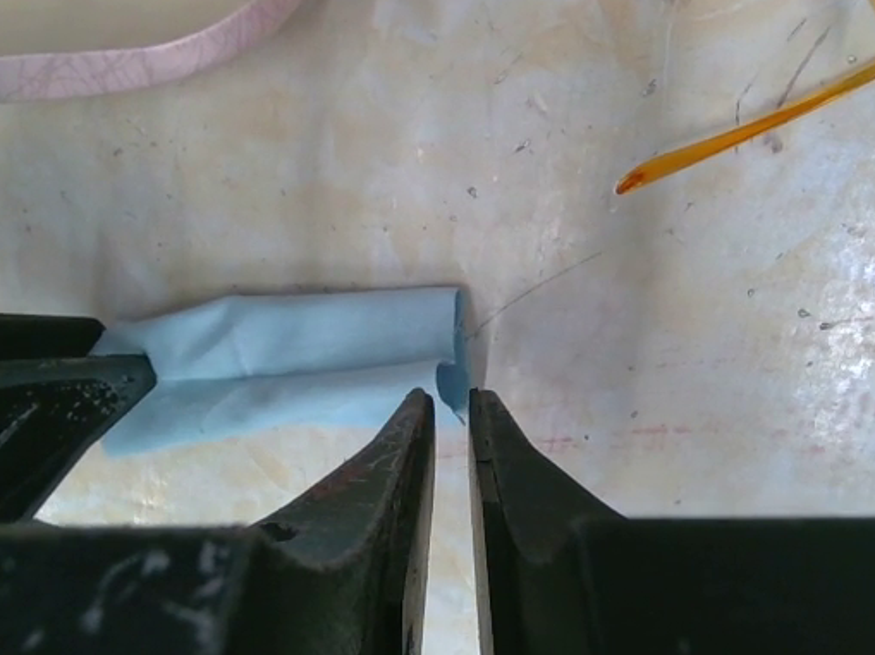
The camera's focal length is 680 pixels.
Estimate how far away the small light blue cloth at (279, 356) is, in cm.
20.2
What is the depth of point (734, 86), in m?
0.151
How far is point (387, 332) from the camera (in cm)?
18.8
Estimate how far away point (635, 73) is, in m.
0.157
